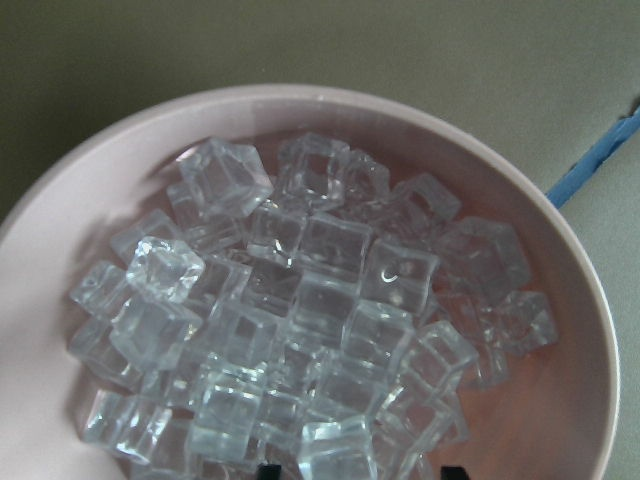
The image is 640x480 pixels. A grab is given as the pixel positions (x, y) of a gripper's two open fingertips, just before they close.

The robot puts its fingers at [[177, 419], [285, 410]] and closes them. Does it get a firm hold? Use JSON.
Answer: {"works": true}

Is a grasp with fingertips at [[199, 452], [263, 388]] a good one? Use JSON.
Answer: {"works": false, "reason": "slips"}

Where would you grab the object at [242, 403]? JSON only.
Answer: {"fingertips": [[171, 408], [291, 414]]}

